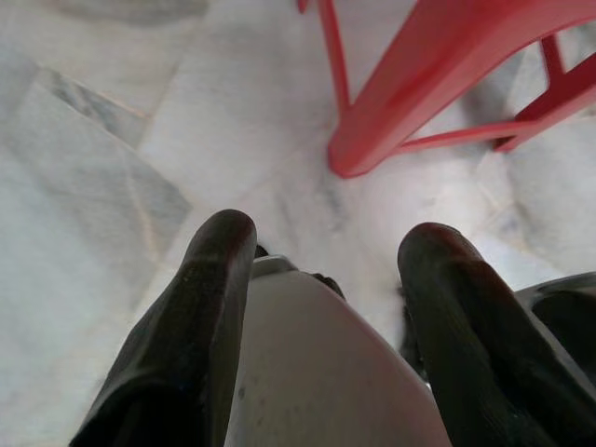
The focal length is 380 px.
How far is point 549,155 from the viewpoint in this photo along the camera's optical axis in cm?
67.4

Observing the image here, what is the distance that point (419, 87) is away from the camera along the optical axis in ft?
1.090

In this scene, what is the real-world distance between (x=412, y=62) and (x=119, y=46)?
0.522m

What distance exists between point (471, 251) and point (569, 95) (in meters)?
0.534

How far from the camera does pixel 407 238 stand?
0.105m

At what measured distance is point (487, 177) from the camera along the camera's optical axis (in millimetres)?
660

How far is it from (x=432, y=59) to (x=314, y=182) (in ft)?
1.155

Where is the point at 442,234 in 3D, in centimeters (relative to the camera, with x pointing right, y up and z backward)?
(3.5, -0.3, -9.3)

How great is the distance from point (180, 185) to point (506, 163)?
56.3cm

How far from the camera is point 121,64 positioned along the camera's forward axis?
629 millimetres

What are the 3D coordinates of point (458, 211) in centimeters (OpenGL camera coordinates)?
(27.7, 2.0, -65.6)

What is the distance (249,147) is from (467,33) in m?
0.425

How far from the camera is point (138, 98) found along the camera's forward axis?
629 millimetres

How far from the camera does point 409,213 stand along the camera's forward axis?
65.2 cm

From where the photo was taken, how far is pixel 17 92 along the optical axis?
0.622m

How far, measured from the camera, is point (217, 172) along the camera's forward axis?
0.631 meters

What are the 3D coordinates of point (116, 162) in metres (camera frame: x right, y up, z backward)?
(-0.300, 0.100, -0.626)

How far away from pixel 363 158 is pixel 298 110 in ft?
0.566
